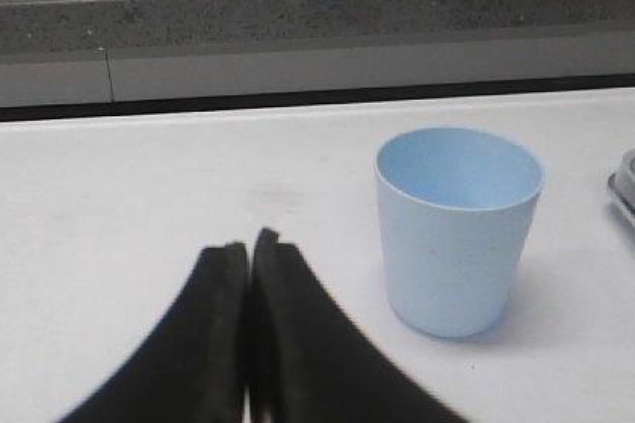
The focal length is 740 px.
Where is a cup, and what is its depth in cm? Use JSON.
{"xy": [458, 230], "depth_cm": 32.5}
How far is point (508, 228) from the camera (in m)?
0.326
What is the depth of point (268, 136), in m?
0.543
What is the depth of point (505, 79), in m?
0.591
